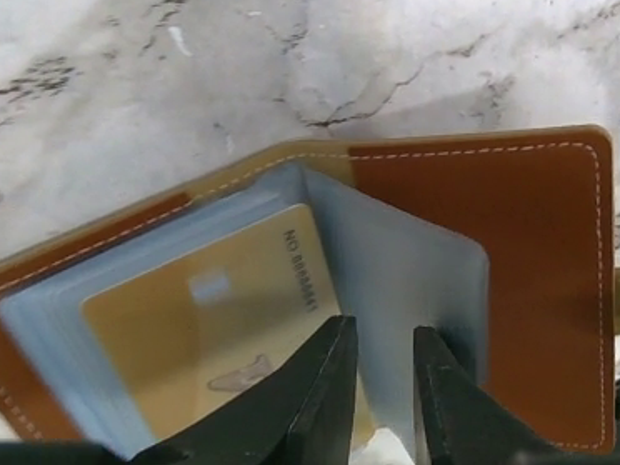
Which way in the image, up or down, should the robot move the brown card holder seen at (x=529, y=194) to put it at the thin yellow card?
Down.
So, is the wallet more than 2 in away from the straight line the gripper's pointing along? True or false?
False.
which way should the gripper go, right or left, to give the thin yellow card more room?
Right.
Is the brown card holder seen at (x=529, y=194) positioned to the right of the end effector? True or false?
True.
